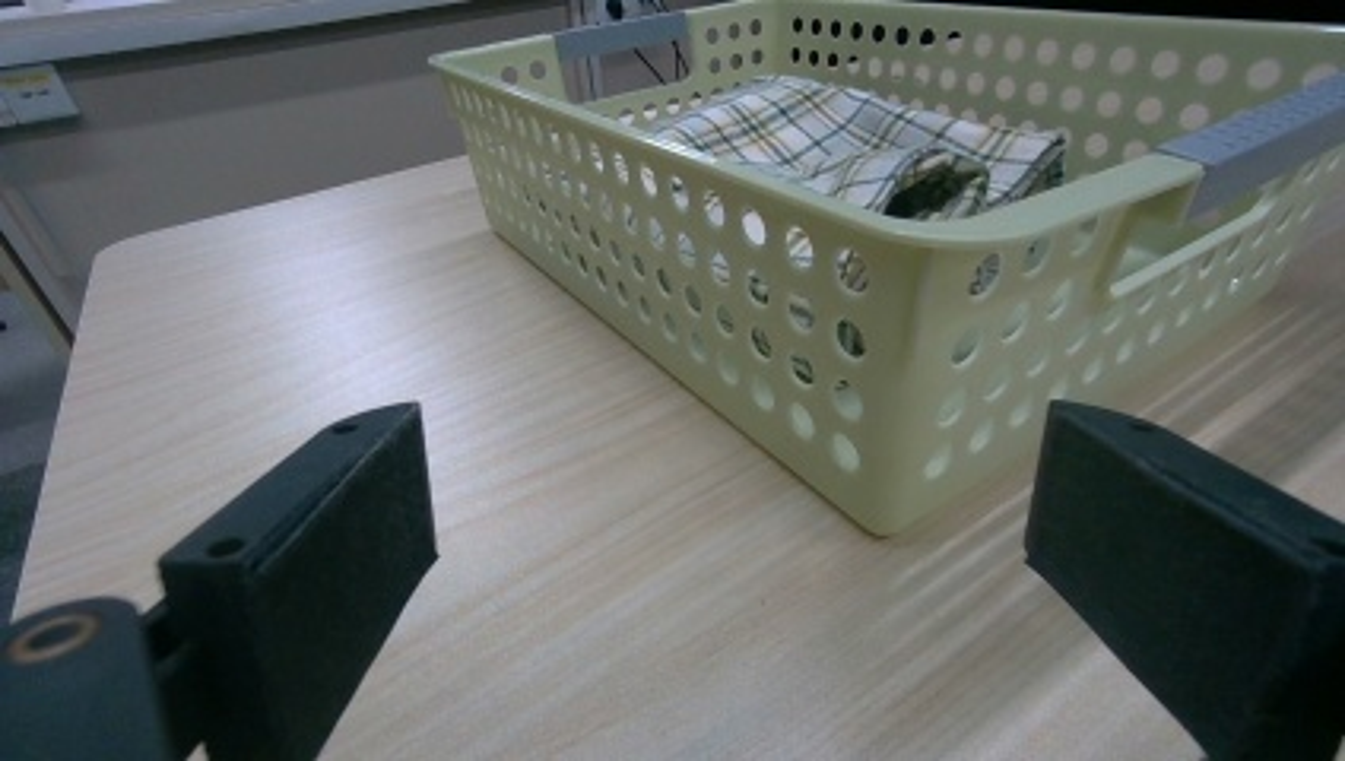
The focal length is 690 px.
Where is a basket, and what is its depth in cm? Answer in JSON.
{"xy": [1026, 302], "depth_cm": 14.3}
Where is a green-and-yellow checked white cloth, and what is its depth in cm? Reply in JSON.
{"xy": [839, 150], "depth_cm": 29.6}
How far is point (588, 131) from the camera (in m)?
0.20
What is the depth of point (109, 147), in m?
1.21
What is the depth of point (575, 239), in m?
0.25
